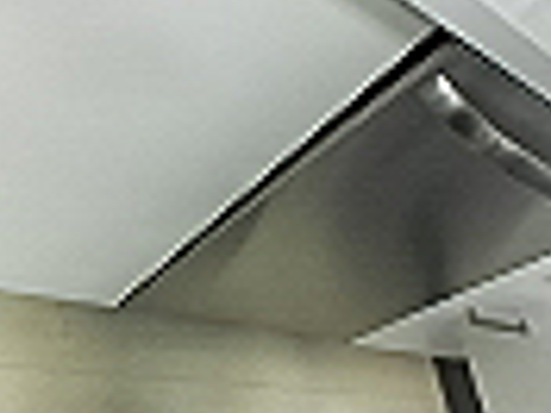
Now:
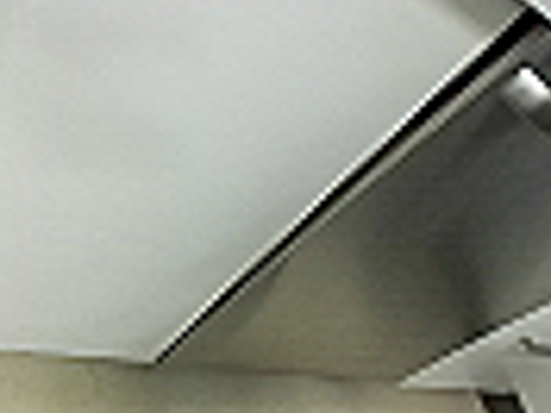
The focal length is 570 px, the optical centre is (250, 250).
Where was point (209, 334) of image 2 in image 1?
[172, 283]
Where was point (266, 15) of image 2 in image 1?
[202, 14]
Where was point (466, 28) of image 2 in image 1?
[383, 33]
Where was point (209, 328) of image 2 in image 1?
[172, 277]
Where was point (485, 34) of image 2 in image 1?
[403, 40]
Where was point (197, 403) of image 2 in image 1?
[156, 347]
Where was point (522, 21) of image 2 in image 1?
[437, 35]
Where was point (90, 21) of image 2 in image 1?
[42, 11]
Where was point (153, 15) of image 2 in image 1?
[99, 8]
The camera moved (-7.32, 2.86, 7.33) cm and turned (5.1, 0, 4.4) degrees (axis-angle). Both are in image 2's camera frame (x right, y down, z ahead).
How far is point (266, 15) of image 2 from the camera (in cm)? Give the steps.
In image 1: (202, 14)
Lens distortion: small
With the camera's turn undone = (202, 14) rotated by (-5.1, 0, -4.4) degrees = (188, 76)
Disparity in x = 188 - 266 = -78 px
Pixels from centre = 188 - 250 = -62 px
Depth = (focal length * move right - pixels from centre * move ahead) / disparity = (570 * (-7.32) - (-62) * 7.33) / (-78) = (-4172.4 - (-454.46)) / (-78) = -3717.94 / (-78) = 47.7 cm
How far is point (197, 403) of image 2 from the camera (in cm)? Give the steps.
In image 1: (156, 347)
Lens distortion: small
With the camera's turn undone = (156, 347) rotated by (-5.1, 0, -4.4) degrees = (164, 407)
Disparity in x = 164 - 197 = -33 px
Pixels from centre = 164 - 250 = -86 px
Depth = (focal length * move right - pixels from centre * move ahead) / disparity = (570 * (-7.32) - (-86) * 7.33) / (-33) = (-4172.4 - (-630.38)) / (-33) = -3542.02 / (-33) = 107.3 cm
